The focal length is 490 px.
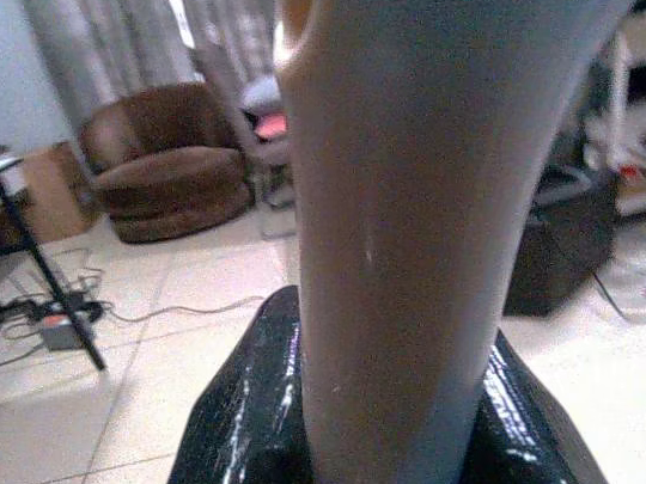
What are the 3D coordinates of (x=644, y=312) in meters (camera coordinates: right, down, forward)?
(0.752, 0.166, 1.122)

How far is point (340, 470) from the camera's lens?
0.06m

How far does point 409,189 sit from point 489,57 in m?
0.01

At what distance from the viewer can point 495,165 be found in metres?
0.05

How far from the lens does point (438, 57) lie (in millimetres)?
45

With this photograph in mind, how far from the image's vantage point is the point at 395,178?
0.165 ft

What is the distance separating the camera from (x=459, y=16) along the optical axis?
0.04m

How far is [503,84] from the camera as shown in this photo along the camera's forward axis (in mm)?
49

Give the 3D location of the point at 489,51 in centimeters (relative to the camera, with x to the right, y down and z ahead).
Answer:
(1.6, -1.8, 4.6)

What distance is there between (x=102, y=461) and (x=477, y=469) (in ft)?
3.96

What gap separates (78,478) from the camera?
40.22 inches

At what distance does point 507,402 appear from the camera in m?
0.06

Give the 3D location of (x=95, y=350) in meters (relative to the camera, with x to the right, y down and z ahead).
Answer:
(-0.625, 0.299, 1.316)

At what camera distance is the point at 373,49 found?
0.147 ft
